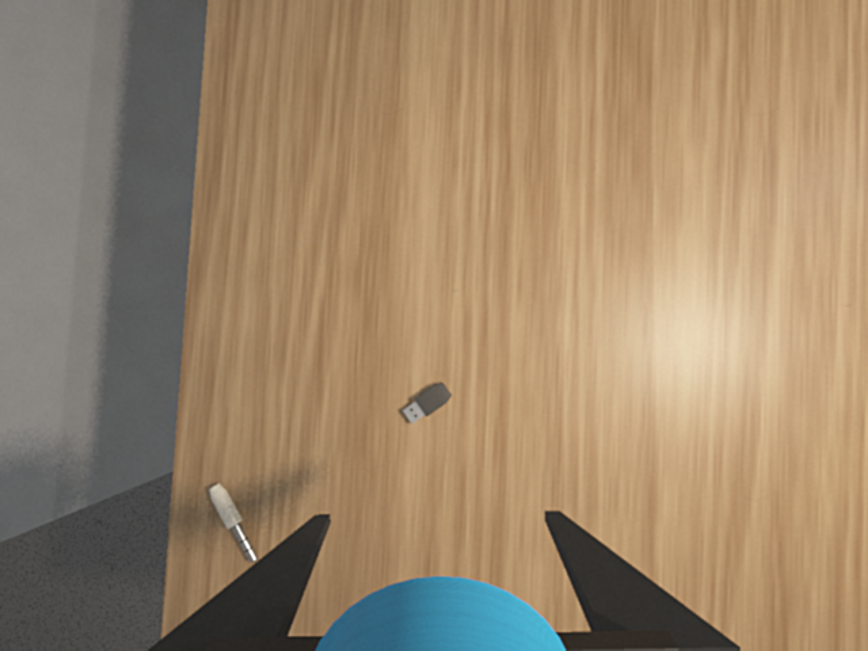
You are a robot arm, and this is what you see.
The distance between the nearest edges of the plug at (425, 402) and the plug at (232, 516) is 5.7 inches.
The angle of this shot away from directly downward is 6°.
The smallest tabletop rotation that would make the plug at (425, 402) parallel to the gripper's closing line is 34°.
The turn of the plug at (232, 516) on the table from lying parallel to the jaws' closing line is 59°.
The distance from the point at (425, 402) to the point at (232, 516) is 6.5 inches.
